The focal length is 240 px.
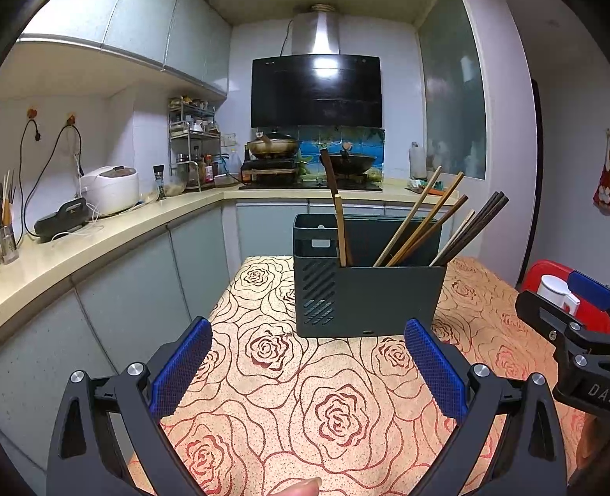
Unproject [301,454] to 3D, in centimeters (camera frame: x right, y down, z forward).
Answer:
(-0.4, 19.2, 16.3)

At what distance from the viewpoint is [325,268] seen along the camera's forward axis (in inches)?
11.47

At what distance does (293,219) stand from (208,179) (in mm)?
654

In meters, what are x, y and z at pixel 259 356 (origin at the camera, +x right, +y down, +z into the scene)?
(-0.061, 0.144, 0.293)

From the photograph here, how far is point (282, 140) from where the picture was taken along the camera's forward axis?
48.27 inches

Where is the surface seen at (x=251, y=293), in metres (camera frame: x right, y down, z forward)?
(-0.103, 0.087, 0.449)

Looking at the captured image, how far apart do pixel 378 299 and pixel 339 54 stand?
5.254ft

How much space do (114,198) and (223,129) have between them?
3.443 ft

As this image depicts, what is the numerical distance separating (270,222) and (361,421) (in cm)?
104.6

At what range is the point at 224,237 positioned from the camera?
1229 millimetres

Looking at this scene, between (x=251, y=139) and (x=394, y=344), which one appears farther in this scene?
(x=251, y=139)

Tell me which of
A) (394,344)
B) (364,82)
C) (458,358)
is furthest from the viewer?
(364,82)

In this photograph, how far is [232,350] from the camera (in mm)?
303

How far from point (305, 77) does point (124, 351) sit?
1663 millimetres

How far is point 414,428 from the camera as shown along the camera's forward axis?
177 mm

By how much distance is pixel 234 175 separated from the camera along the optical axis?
1.398m

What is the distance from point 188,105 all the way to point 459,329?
1.574m

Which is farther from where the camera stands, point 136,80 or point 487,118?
point 136,80

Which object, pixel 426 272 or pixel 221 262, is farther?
pixel 221 262

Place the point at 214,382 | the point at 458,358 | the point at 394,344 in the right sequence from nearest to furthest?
the point at 458,358 → the point at 214,382 → the point at 394,344

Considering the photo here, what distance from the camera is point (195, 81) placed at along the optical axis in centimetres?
102.8

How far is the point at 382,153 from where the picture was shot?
149.7 cm

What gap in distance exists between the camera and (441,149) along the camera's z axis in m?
1.182
